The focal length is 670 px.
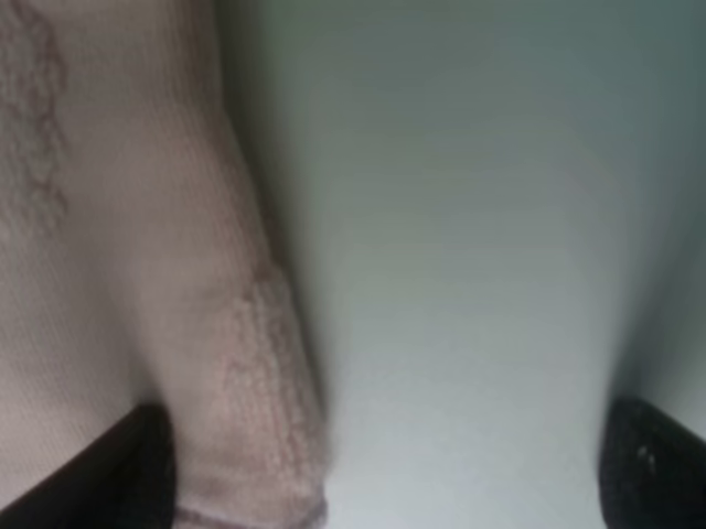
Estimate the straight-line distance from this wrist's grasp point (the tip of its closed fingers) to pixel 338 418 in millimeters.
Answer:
8

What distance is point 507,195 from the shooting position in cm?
10.9

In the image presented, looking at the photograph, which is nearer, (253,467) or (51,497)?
(51,497)

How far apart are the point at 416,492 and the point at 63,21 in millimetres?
99

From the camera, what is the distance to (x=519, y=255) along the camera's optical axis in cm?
11.2

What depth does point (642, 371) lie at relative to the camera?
0.383 ft

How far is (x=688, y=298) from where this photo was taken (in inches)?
4.42

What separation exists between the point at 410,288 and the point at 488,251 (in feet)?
0.05

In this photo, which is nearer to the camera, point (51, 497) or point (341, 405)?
point (51, 497)

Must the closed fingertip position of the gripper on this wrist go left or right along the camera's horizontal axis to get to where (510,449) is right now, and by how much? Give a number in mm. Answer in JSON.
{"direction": "right", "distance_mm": 24}

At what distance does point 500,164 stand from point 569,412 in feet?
0.15

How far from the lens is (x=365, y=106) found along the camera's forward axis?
0.348ft

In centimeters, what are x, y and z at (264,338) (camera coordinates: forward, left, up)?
(10.7, 1.5, -1.1)

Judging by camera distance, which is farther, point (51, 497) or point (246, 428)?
point (246, 428)

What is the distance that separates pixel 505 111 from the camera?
10.5 centimetres

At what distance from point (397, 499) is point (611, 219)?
6.4 centimetres

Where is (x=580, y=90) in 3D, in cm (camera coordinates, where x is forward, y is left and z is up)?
(10.4, -3.4, 2.7)

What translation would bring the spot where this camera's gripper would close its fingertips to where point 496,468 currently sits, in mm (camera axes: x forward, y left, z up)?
(0, -22, -7)

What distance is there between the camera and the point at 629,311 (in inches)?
4.48

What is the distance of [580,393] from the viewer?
11.9cm

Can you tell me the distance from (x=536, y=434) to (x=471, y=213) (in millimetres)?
43

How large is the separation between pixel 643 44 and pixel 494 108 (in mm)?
23

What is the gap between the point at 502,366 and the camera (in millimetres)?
118

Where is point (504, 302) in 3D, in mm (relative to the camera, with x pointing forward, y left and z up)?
(114, -25, -6)
